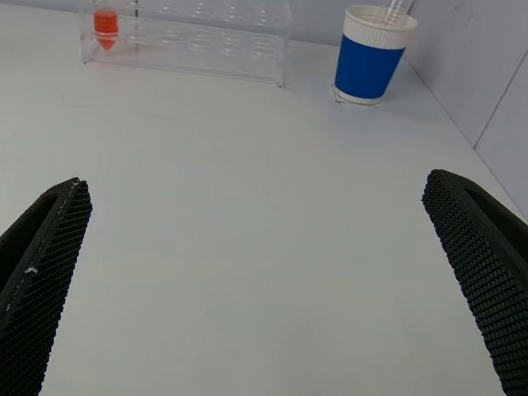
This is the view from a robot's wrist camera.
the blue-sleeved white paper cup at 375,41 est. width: 6.4 cm
